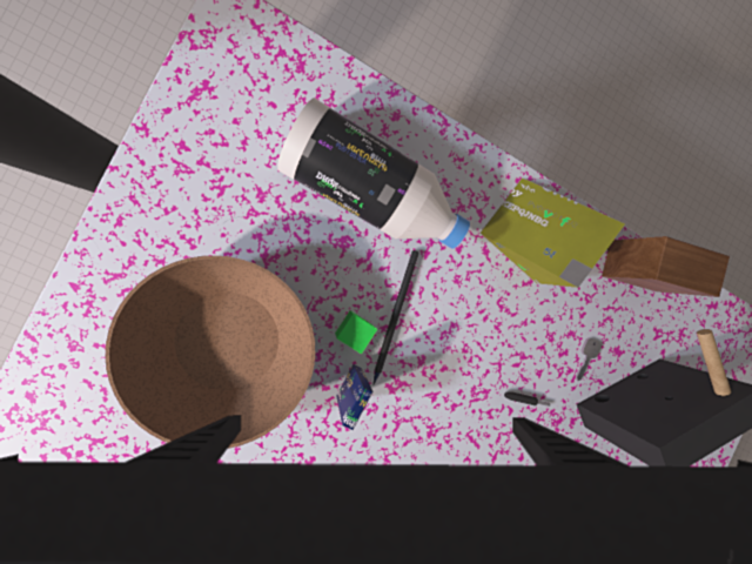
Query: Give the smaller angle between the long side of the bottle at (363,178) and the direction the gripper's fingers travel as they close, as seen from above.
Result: 29°
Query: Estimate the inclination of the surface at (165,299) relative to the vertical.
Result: 39°
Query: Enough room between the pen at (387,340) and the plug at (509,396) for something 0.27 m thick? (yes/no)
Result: no
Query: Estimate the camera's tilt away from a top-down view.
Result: 11°
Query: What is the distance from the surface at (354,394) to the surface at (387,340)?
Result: 0.07 m
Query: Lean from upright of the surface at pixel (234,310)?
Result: 90°
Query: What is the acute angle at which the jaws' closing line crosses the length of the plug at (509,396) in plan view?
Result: 15°
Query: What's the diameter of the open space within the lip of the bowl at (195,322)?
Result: 0.15 m
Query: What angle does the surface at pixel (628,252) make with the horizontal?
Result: 90°
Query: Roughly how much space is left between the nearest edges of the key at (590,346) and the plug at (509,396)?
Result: 0.04 m
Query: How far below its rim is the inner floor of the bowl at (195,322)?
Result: 0.05 m
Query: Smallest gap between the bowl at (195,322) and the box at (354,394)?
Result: 0.04 m
